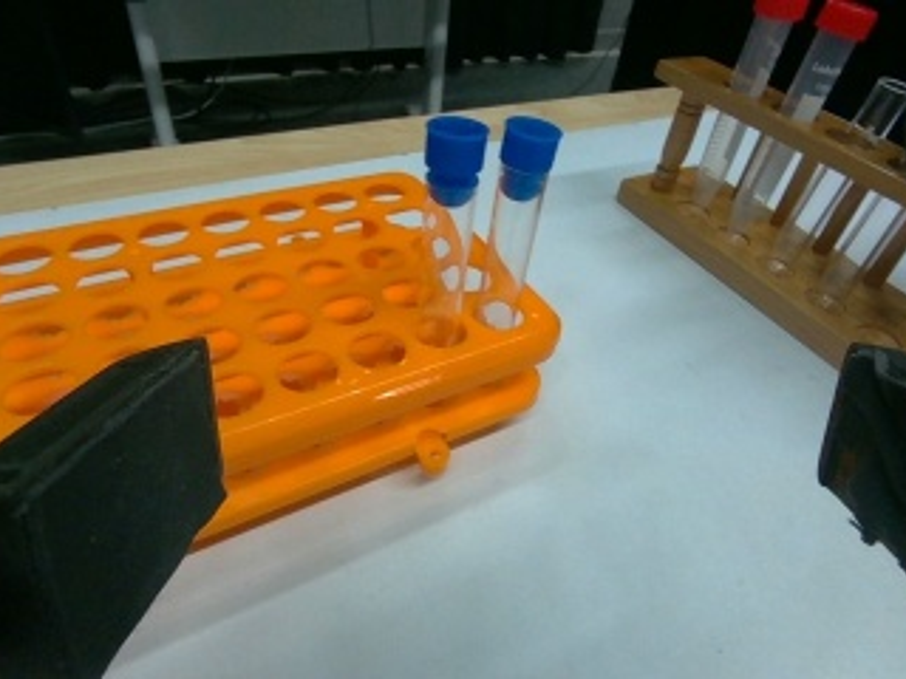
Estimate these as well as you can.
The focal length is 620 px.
> Is the blue cap @ (454,151) sitting left or right of the orange plastic rack @ (278,273) in the photo?
right
> Toward the orange plastic rack @ (278,273) in the image: is the blue cap @ (454,151) moved up or down?
down
> The gripper's maximum opening is 0.03 m. Is the blue cap @ (454,151) narrow enough to go between the fingers? Answer yes or no.
yes
